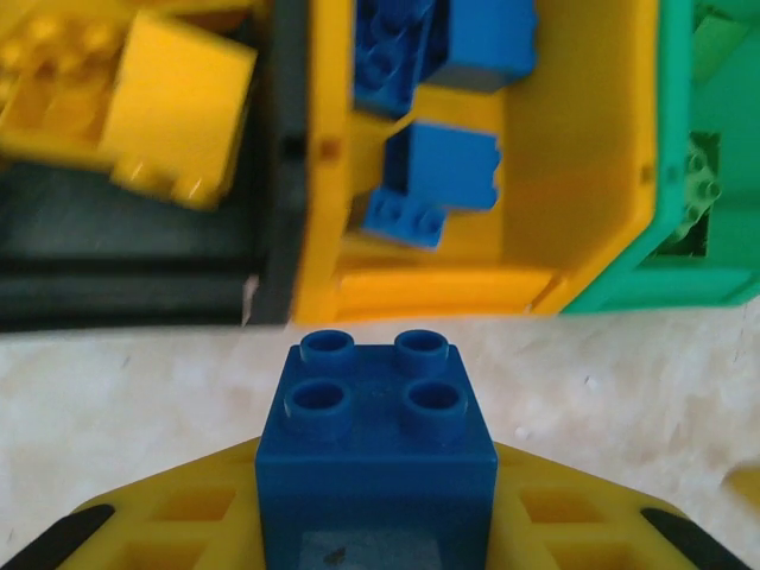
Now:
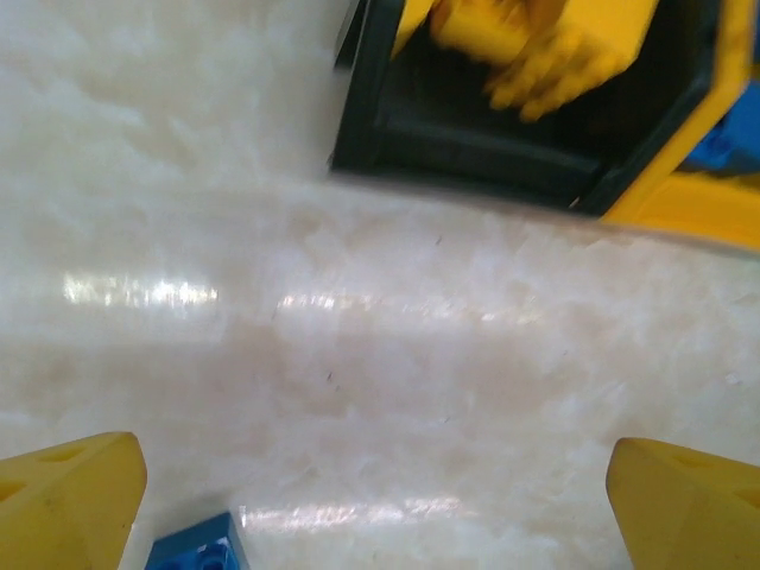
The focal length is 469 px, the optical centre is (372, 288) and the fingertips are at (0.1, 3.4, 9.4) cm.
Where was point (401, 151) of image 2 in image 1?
out of view
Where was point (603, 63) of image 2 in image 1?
[186, 188]
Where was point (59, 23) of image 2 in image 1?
out of view
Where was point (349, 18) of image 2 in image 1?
out of view
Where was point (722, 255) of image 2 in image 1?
[500, 320]
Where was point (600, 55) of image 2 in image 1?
[180, 178]
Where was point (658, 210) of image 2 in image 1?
[356, 306]
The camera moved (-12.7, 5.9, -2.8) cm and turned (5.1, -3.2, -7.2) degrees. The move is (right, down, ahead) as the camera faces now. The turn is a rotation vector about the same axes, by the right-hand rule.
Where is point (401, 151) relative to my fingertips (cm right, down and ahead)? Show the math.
Match in image 1: out of view, so can't triangulate
Estimated depth ~ 17.2 cm
Right of the camera = (x - centre x) * depth / focal length = (401 - 372) * 17.2 / 469 = 1.1 cm
Down from the camera = (y - centre y) * depth / focal length = (151 - 288) * 17.2 / 469 = -5.0 cm
Offset = (right, down, depth) - fingertips = (1.1, -5.0, 17.2) - (0.1, 3.4, 9.4) = (1.0, -8.4, 7.8) cm
Between the fingers? no
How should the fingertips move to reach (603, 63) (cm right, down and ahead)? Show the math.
Match in image 1: (186, 188)
Lens distortion: small
Without the rotation = (186, 188) rotated by (-5.1, 3.2, 7.2) degrees = (229, 212)
Parallax in x = 229 - 603 = -374 px
Pixels from centre = 229 - 372 = -143 px
Depth = (focal length * move right - pixels from centre * move ahead) / parallax = (469 * (-12.7) - (-143) * (-2.8)) / (-374) = (-5956.3 - 400.4) / (-374) = -6356.7 / (-374) = 17.0 cm
Right of the camera ~ 8.5 cm
Down from the camera ~ -8.3 cm
Offset = (right, down, depth) - fingertips = (8.5, -8.3, 17.0) - (0.1, 3.4, 9.4) = (8.4, -11.7, 7.6) cm
Between the fingers? no
